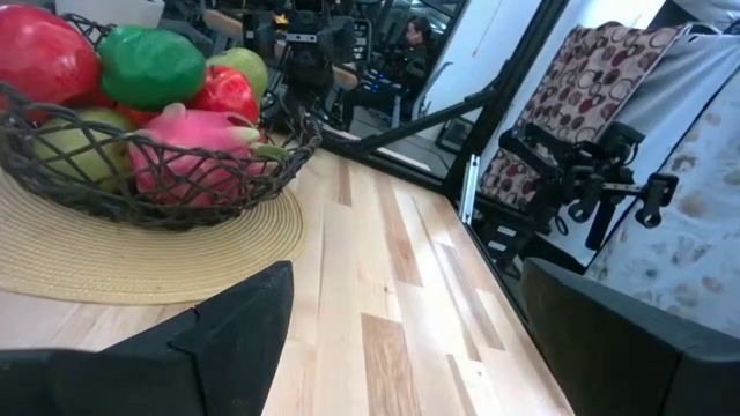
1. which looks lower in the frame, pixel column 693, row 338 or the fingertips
pixel column 693, row 338
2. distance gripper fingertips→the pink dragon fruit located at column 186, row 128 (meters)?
0.26 meters
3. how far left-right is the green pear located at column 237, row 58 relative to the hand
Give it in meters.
left by 0.17 meters
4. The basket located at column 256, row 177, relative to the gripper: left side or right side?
left
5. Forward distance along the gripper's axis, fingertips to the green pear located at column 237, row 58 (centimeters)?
37 centimeters
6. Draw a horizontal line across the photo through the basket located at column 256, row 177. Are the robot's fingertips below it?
yes
